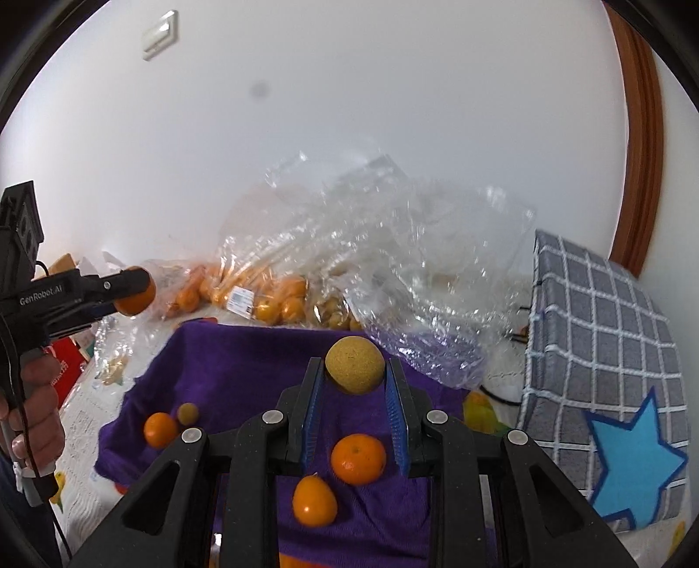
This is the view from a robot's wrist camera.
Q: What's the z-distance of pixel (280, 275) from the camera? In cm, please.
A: Roughly 36.3 centimeters from the viewpoint.
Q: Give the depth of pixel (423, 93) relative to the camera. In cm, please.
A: That's 27.2 centimeters.
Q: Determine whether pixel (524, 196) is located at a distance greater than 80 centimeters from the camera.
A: no
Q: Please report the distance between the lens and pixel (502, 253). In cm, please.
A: Somewhere near 18.9 centimeters.
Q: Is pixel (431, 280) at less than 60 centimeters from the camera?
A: yes
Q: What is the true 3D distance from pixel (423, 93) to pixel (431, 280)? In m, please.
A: Around 0.254 meters, point to point.
